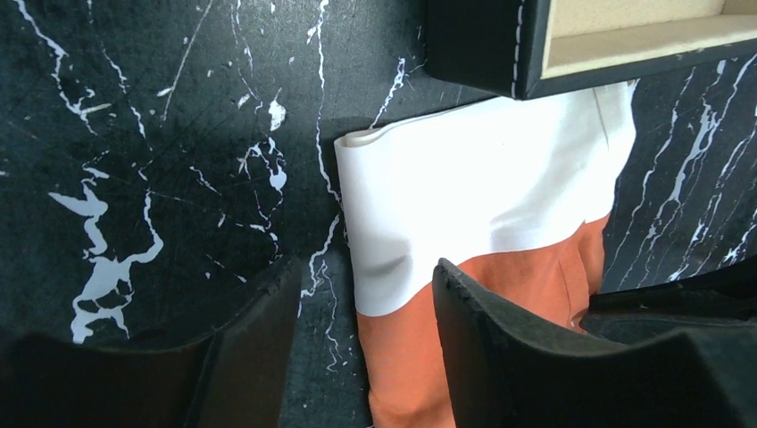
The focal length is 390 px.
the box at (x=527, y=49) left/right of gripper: Right.
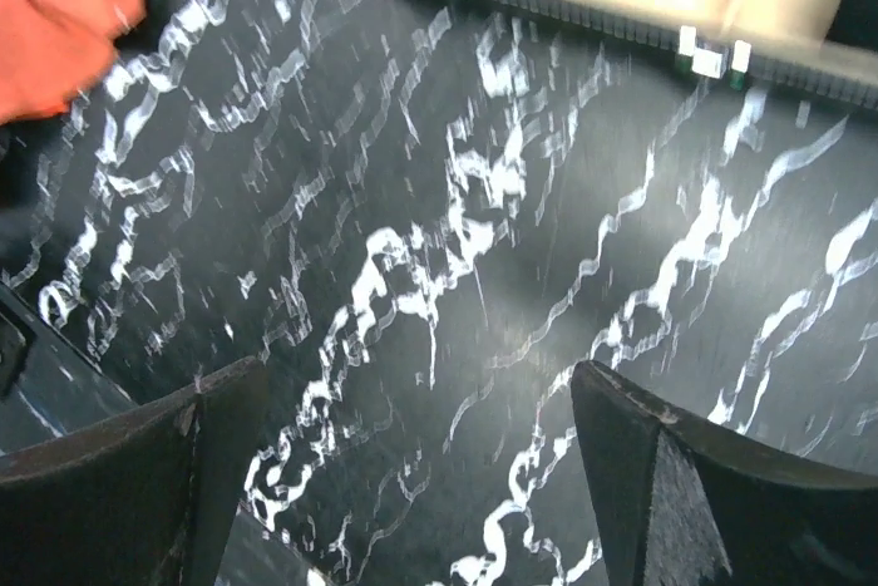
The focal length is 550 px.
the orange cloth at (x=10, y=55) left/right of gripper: Left.
